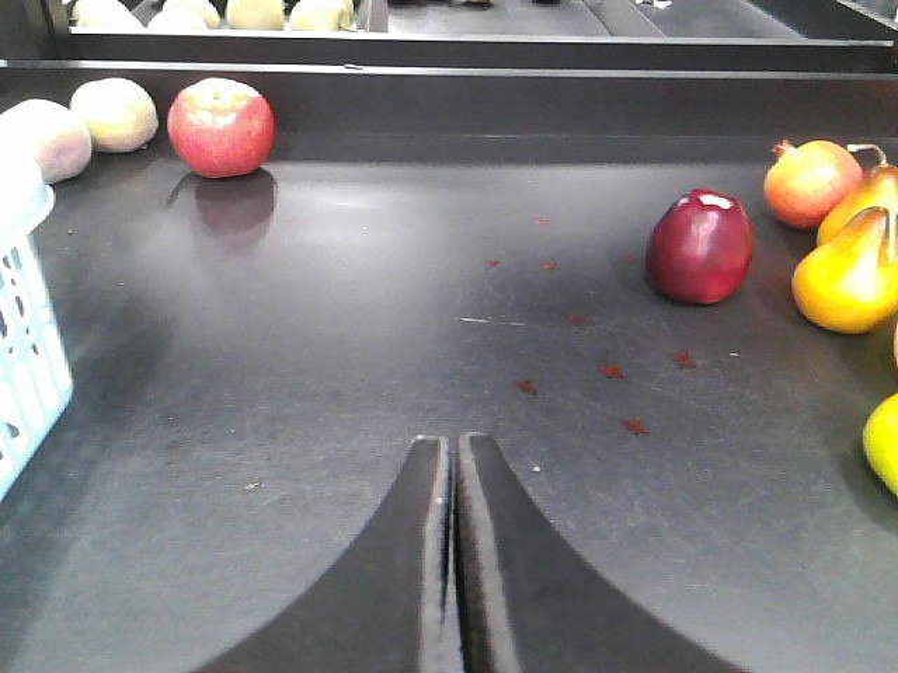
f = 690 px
(1) Looking from the camera, where would a wedge on the dark red apple stop it from drifting sideways into the lemon, right or left? Return JSON.
Solution: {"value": "right"}
(2) If you crop this photo from the top edge downward, is the lemon the last of the two to be cut away, compared with the dark red apple? Return JSON.
Solution: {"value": "yes"}
(3) If the photo were rotated a quarter turn clockwise, would the pale blue basket at (35, 377) end up nearer the bottom or top? Return JSON.
Solution: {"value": "top"}
(4) Should a rope on the lemon be pulled rightwards to centre it in the frame? Return JSON.
Solution: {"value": "no"}
(5) Scanning this image left to right, as in English, would you reach the dark red apple after or before the centre? Return JSON.
Solution: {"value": "after"}
